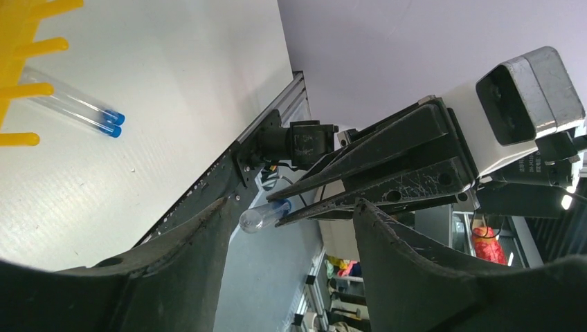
Q1. How far am I from the yellow rack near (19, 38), measured at the fingertips?
A1. ~9.5 in

